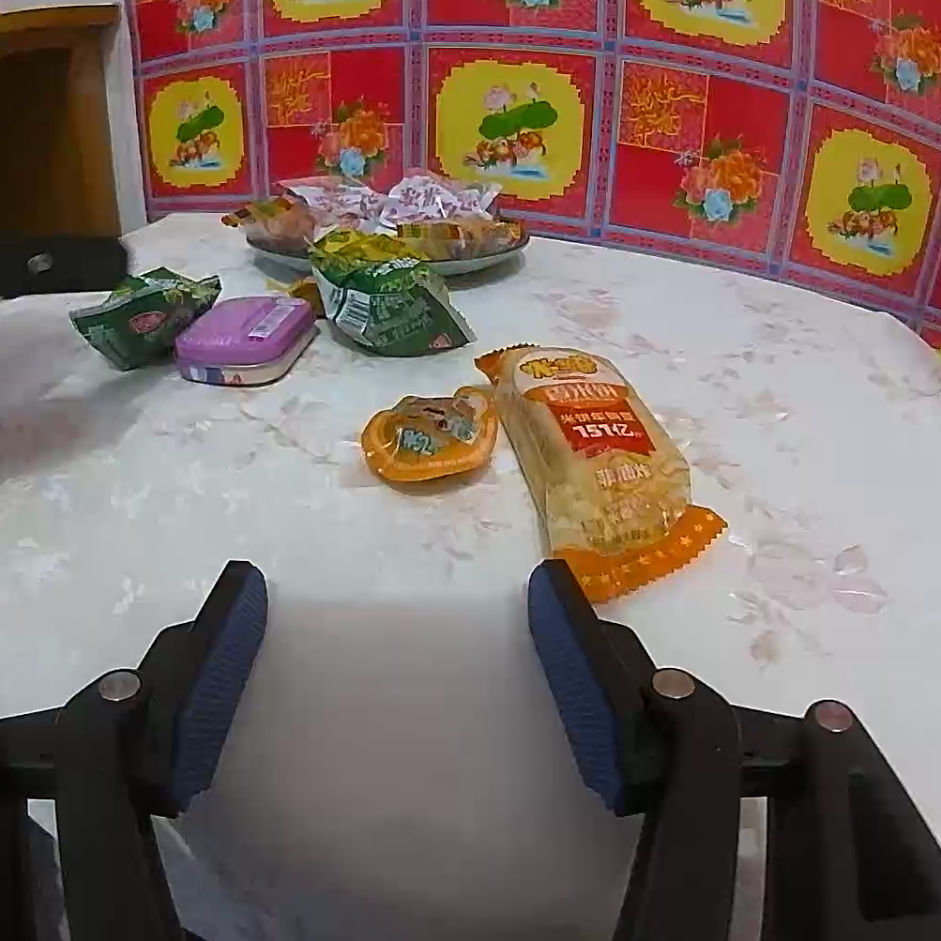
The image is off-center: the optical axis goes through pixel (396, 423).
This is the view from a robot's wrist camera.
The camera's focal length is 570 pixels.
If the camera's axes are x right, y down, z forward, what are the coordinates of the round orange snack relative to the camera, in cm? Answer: 0.7, 0.3, 15.6
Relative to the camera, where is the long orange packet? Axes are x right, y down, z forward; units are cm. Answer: 4.8, 1.1, 13.4
